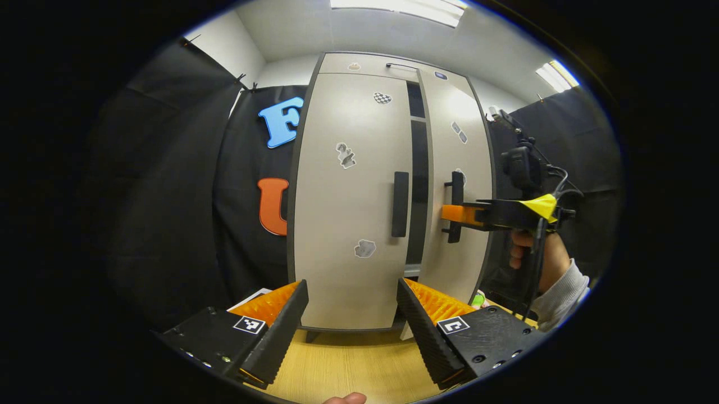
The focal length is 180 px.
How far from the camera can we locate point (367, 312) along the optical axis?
0.376 meters

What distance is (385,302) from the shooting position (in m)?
0.375

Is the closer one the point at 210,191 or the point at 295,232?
the point at 295,232

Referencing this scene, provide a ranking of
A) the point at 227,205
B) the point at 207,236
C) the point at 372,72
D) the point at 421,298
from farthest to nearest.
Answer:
the point at 227,205, the point at 207,236, the point at 372,72, the point at 421,298

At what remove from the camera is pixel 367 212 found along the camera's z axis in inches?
13.99

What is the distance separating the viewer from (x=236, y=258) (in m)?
0.636

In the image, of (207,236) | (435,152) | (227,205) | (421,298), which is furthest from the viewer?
(227,205)

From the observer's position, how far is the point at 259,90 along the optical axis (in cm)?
71.1

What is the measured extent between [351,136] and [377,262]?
0.306 metres

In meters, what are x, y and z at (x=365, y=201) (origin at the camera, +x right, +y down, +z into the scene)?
(0.015, -0.009, 0.354)

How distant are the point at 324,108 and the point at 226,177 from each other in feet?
1.984

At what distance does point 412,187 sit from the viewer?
363 mm

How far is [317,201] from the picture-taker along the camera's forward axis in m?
0.343

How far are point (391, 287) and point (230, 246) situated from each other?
2.287 feet

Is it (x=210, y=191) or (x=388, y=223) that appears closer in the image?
(x=388, y=223)

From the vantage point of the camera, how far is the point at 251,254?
0.658 metres

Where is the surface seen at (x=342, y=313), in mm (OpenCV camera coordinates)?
(-40, 311, 373)

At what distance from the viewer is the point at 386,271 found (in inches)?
14.44

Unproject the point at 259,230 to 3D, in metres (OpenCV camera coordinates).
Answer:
(-0.418, 0.122, 0.675)

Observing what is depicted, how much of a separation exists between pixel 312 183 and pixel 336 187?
0.159 ft

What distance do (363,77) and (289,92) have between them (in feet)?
2.106

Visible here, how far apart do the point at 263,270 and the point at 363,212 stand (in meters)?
0.617
